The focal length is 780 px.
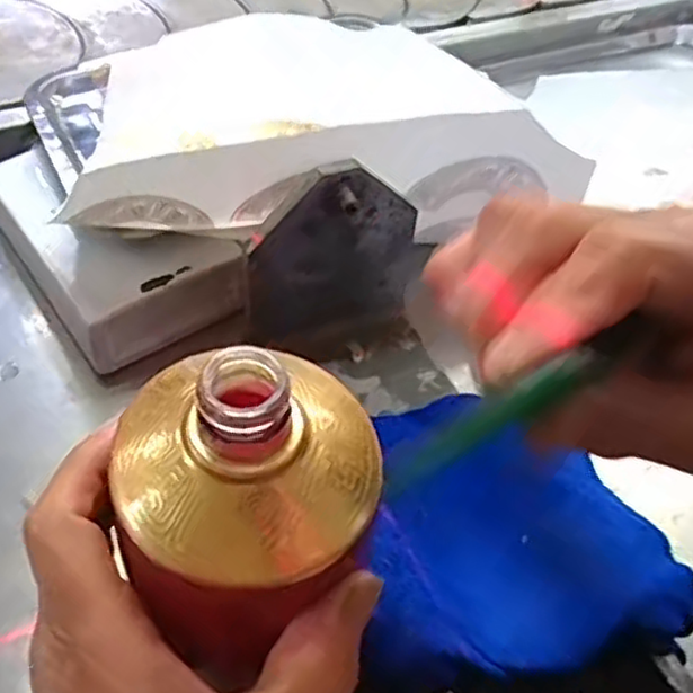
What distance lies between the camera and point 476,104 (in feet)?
2.064

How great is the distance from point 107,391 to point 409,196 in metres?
0.206

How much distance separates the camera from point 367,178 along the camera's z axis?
398 millimetres

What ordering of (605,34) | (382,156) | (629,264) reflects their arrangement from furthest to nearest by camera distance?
(605,34) > (382,156) > (629,264)

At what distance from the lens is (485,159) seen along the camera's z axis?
1.371ft

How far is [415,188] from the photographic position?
16.80 inches

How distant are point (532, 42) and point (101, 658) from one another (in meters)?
0.621

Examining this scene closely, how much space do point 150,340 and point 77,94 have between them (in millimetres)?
207

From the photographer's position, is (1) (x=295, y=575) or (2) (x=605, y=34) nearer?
(1) (x=295, y=575)

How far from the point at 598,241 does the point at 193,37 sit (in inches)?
19.82

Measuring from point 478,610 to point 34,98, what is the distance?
1.405 feet

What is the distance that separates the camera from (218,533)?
21.2cm

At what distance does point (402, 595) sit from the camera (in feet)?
1.105

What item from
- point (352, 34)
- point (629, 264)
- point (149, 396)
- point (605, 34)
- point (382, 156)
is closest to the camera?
point (629, 264)

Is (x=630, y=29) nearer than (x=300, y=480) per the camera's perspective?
No

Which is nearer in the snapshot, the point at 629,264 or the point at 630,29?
the point at 629,264

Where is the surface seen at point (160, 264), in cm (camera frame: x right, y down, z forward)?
(-10.7, -4.7, 43.5)

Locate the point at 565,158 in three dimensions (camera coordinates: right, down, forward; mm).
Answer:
(115, -101, 424)

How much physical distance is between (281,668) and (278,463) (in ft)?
0.180

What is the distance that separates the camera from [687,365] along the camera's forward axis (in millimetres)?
212

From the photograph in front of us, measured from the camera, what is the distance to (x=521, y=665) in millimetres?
339

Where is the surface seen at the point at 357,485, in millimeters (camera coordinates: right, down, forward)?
(2, 38, 226)

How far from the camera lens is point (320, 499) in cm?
22.1
